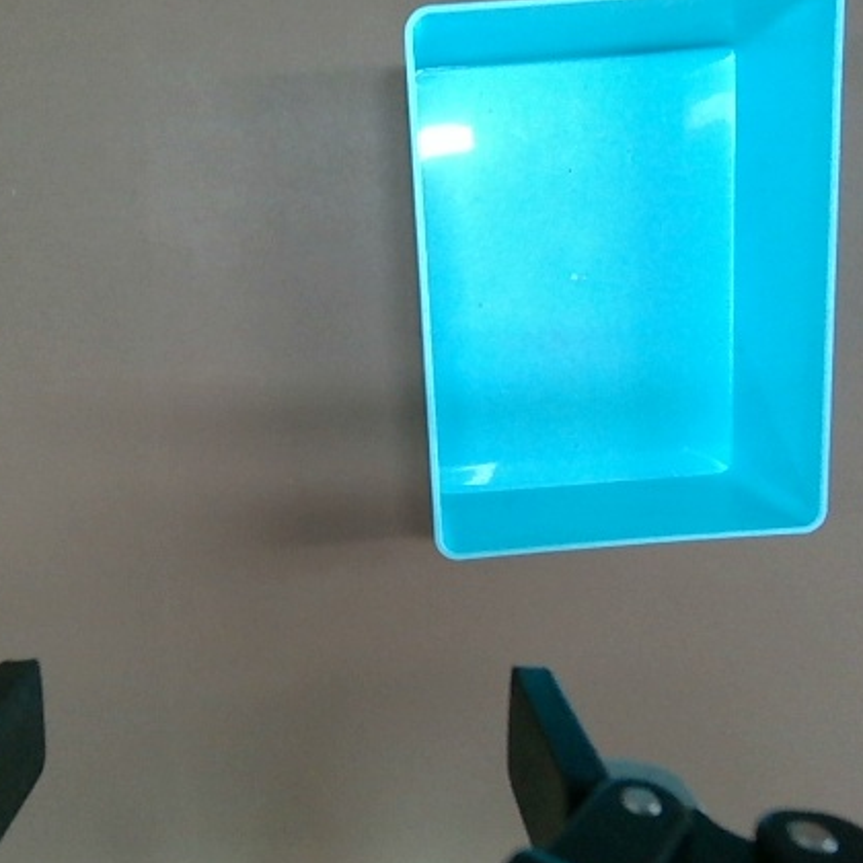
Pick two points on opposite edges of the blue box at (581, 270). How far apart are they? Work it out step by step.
Physical size ≈ 25.1 cm
Edges: (420, 280), (834, 255)
Size in the image = √((834 - 420)² + (280 - 255)²) = 415 px
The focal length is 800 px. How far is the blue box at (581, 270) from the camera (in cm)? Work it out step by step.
Distance = focal length × physical size / size in the image = 800 × 25.1 / 415 = 48.4 cm
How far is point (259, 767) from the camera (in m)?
0.617
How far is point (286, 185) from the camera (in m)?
0.543
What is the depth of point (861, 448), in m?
0.570
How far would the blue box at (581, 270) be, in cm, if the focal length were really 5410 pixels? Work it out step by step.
Distance = focal length × physical size / size in the image = 5410 × 25.1 / 415 = 327.2 cm
